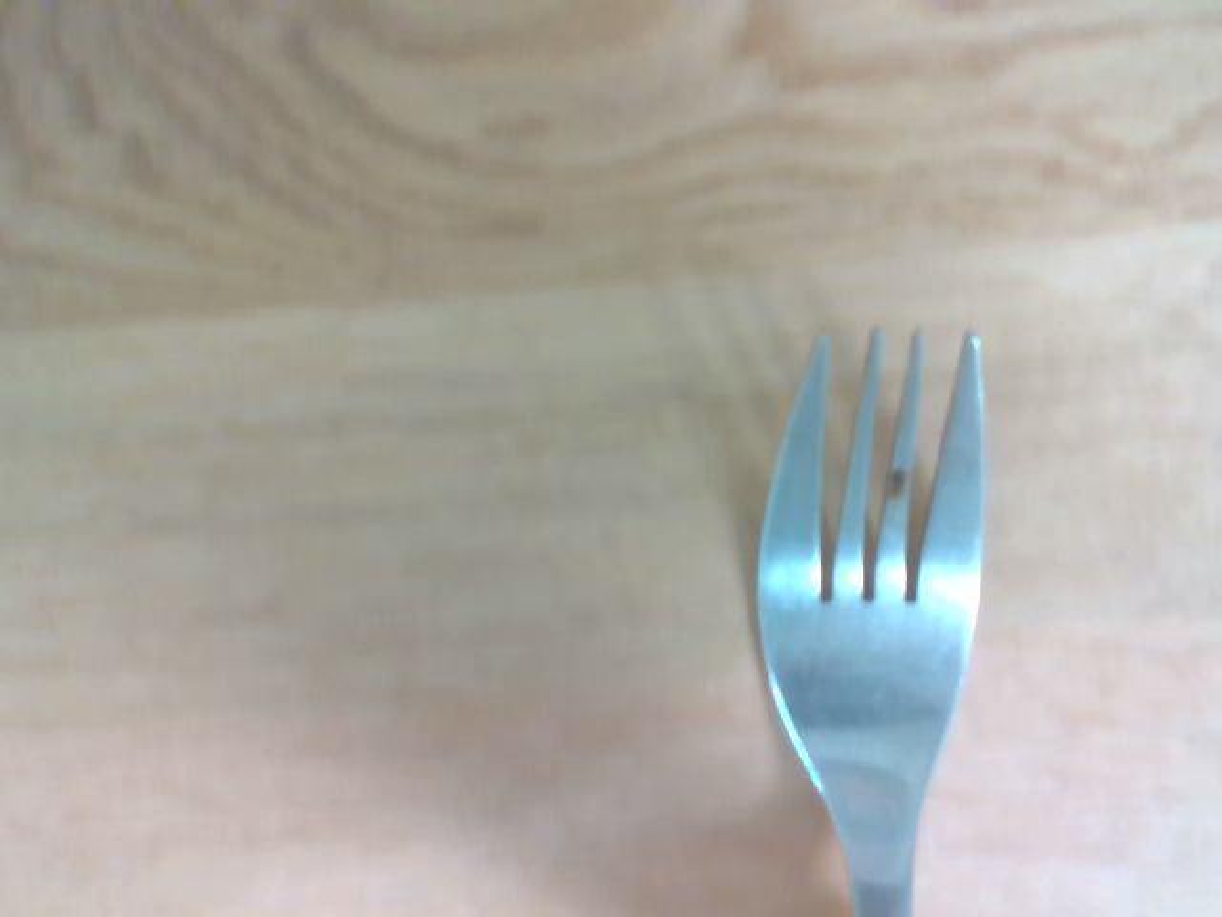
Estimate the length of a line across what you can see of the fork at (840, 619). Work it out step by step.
Real size ~ 2.7 cm
Edges: (761, 614), (972, 628)
Apparent size = sqrt((972 - 761)**2 + (628 - 614)**2) = 211 px
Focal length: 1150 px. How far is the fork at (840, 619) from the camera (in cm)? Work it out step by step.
Depth = focal length * real size / apparent size = 1150 * 2.7 / 211 = 14.7 cm
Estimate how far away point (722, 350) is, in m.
0.15
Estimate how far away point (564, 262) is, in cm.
15.3
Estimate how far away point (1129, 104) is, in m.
0.15
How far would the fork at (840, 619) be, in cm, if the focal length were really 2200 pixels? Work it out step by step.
Depth = focal length * real size / apparent size = 2200 * 2.7 / 211 = 28.2 cm
